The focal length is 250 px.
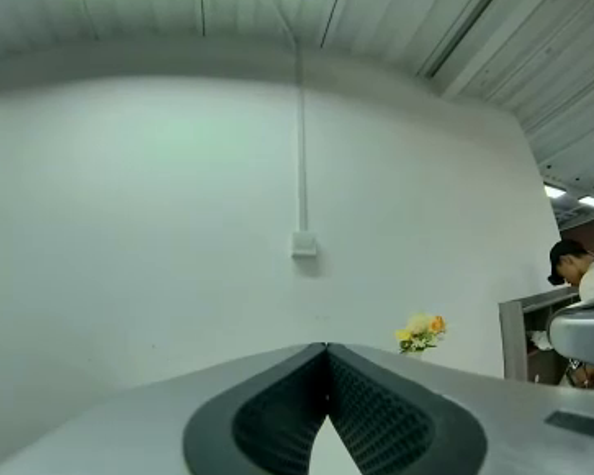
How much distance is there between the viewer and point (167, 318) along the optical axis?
80.1 cm

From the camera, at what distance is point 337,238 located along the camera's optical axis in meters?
0.976

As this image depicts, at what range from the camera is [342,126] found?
114.2cm

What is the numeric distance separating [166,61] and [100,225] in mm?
930

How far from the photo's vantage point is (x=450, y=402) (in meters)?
0.051

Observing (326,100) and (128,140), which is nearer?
(128,140)

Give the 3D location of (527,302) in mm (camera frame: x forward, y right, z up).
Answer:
(928, 1161, -353)

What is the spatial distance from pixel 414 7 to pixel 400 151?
0.949 m

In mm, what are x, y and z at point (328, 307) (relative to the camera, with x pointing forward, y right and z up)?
(895, 112, -260)

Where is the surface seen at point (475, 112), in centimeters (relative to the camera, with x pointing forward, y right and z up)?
(145.1, 133.9, 95.7)

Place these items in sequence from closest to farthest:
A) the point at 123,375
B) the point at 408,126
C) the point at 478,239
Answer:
the point at 123,375 < the point at 478,239 < the point at 408,126

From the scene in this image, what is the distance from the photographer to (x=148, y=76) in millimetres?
1053

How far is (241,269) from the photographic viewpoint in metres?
0.886

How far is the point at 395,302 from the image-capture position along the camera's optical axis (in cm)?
94.0

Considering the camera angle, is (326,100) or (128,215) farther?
(326,100)

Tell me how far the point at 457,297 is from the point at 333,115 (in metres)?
1.083

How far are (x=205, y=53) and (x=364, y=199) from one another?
1.188 metres

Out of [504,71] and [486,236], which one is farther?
[504,71]

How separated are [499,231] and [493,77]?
1.305 meters

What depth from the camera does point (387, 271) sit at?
3.185 ft

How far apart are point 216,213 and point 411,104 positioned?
130.7 centimetres

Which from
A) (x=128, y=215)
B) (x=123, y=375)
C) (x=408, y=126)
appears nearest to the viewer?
(x=123, y=375)

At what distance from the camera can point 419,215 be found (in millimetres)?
1074
